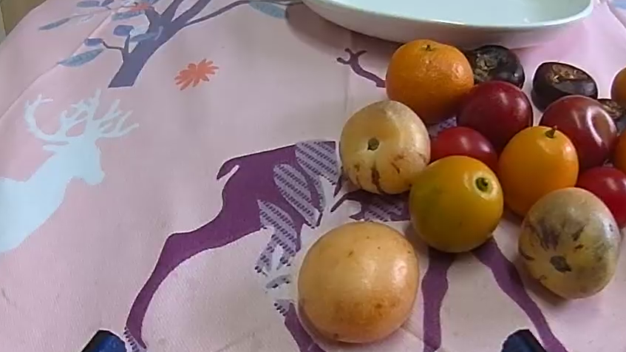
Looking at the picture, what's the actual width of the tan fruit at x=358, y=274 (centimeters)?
About 4.1 cm.

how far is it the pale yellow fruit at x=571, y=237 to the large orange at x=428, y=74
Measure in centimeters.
About 11.1 cm.

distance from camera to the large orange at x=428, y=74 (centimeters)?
About 21.3 cm.

